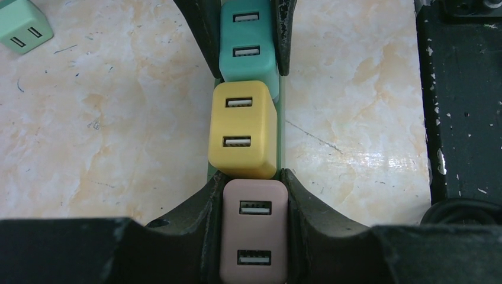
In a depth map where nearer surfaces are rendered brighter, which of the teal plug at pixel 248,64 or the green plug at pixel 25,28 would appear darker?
The green plug
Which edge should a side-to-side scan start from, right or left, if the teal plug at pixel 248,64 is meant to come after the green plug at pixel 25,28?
Left
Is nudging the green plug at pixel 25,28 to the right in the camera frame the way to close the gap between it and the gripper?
Yes
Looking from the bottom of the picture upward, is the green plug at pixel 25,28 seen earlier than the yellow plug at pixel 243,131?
No
